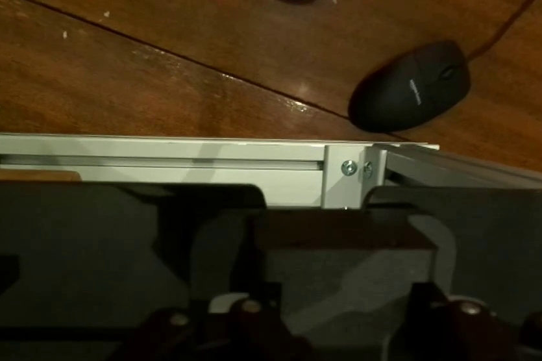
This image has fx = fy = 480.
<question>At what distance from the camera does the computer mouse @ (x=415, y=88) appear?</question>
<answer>About 40.8 centimeters.</answer>
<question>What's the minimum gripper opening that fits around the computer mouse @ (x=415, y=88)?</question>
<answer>My estimate is 6.0 centimeters.</answer>
